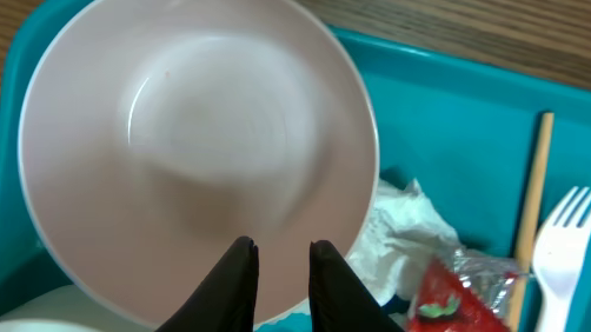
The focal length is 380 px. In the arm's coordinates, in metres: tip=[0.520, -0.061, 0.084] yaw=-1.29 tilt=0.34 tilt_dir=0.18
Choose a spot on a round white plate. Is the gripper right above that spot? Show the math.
Round white plate: at (198, 139)
Spot straight below the gripper: (276, 178)
Offset right in the picture ~ -0.034 m
Offset up in the picture ~ 0.017 m
Picture right, in the arm's axes = (cos(yaw), sin(yaw)) = (cos(-1.29), sin(-1.29)) = (0.277, -0.961)
Picture up, in the arm's axes = (-sin(yaw), cos(yaw)) = (0.961, 0.277)
Move = offset right * picture right + offset up * picture up = -0.034 * (0.277, -0.961) + 0.017 * (0.961, 0.277) = (0.007, 0.037) m
Target = tip + move = (0.520, -0.061) + (0.007, 0.037) = (0.527, -0.024) m
Distance to move = sqrt(0.007**2 + 0.037**2) = 0.038 m
Lined up (within 0.02 m)? 0.038 >= 0.02, so no
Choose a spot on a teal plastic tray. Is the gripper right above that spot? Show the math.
Teal plastic tray: at (457, 106)
Spot straight below the gripper: (276, 178)
Offset right in the picture ~ 0.083 m
Offset up in the picture ~ 0.032 m
Picture right, in the arm's axes = (cos(yaw), sin(yaw)) = (cos(-1.29), sin(-1.29)) = (0.277, -0.961)
Picture up, in the arm's axes = (-sin(yaw), cos(yaw)) = (0.961, 0.277)
Move = offset right * picture right + offset up * picture up = 0.083 * (0.277, -0.961) + 0.032 * (0.961, 0.277) = (0.054, -0.071) m
Target = tip + move = (0.520, -0.061) + (0.054, -0.071) = (0.574, -0.132) m
Distance to move = sqrt(0.054**2 + (-0.071)**2) = 0.089 m
Lined up (within 0.02 m)? 0.089 >= 0.02, so no
